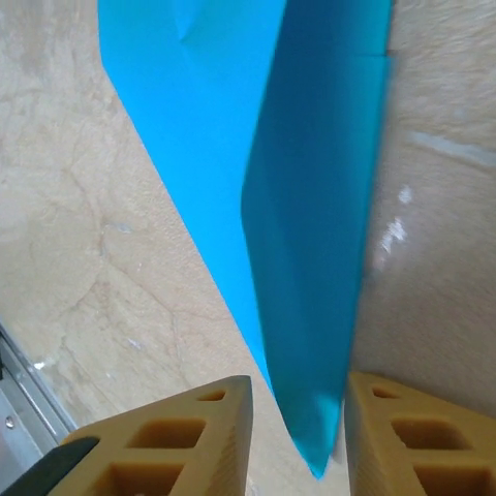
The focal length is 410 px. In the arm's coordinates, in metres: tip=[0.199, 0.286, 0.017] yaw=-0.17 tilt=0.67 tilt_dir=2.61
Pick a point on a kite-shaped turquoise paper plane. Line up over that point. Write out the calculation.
Kite-shaped turquoise paper plane: pixel (252, 98)
Going straight down, the gripper lands at: (308, 386)
Error right in the picture ≈ -0.011 m
Error up in the picture ≈ 0.064 m
Picture right, in the arm's axes = (cos(yaw), sin(yaw)) = (cos(-0.17), sin(-0.17)) = (0.986, -0.169)
Picture up, in the arm's axes = (-sin(yaw), cos(yaw)) = (0.169, 0.986)
Move = error right × picture right + error up × picture up = -0.011 × (0.986, -0.169) + 0.064 × (0.169, 0.986) = (0.000, 0.065) m
Target = tip + move = (0.199, 0.286) + (0.000, 0.065) = (0.199, 0.351) m
Length of the move = √(0.000² + 0.065²) = 0.065 m
Lined up before the move (within 0.02 m)? 0.065 ≥ 0.02, so no
